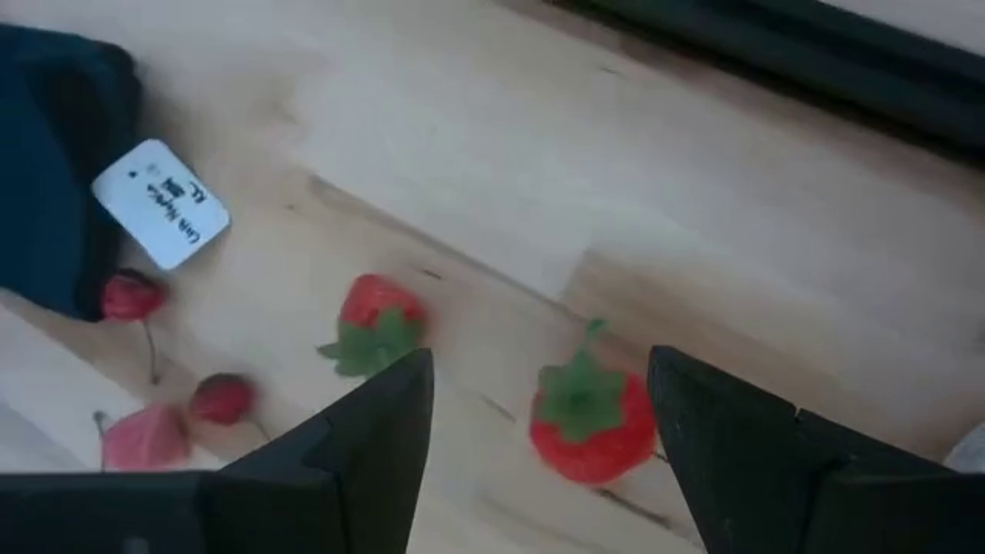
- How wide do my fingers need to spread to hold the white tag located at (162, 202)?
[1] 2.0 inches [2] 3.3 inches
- 1
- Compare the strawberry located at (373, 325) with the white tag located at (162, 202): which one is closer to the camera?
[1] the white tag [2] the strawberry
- 2
